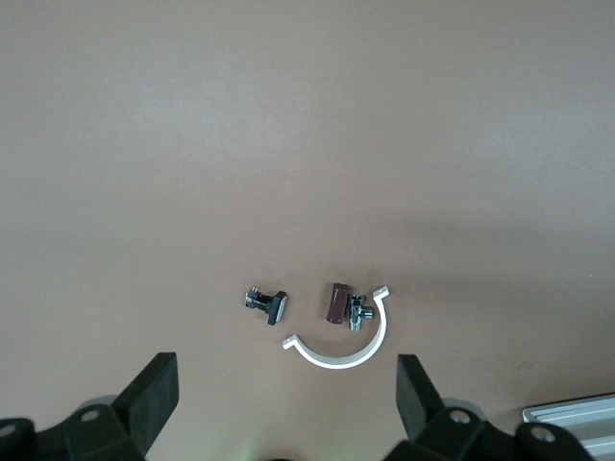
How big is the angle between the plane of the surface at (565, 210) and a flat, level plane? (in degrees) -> 0 deg.
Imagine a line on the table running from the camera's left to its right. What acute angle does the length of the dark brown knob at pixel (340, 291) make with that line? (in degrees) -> 77 deg.
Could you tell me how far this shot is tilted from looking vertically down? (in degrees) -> 11 deg.
